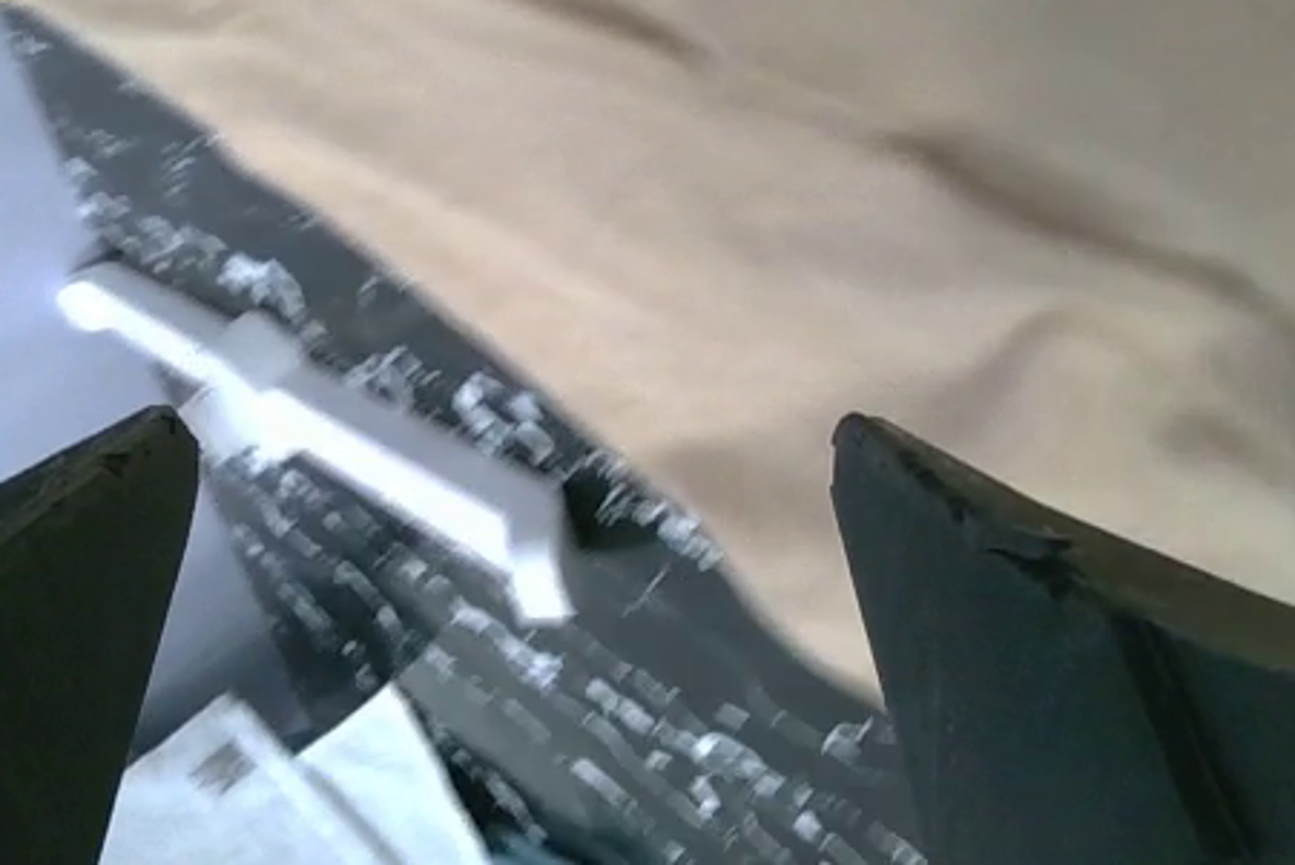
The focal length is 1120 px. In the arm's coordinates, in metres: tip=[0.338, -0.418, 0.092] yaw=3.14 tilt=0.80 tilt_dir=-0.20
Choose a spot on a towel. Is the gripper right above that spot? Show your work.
Towel: pixel (814, 15)
Where the gripper would land: (833, 210)
Gap right in the picture ≈ -0.009 m
Gap up in the picture ≈ 0.034 m
Picture right, in the arm's axes = (cos(yaw), sin(yaw)) = (cos(3.14), sin(3.14)) = (-1.000, 0.002)
Picture up, in the arm's axes = (-sin(yaw), cos(yaw)) = (-0.002, -1.000)
Move = gap right × picture right + gap up × picture up = -0.009 × (-1.000, 0.002) + 0.034 × (-0.002, -1.000) = (0.009, -0.034) m
New position = tip + move = (0.338, -0.418) + (0.009, -0.034) = (0.347, -0.452) m
Distance to move = √(0.009² + (-0.034)²) = 0.035 m
Lined up (within 0.02 m)? 0.035 ≥ 0.02, so no
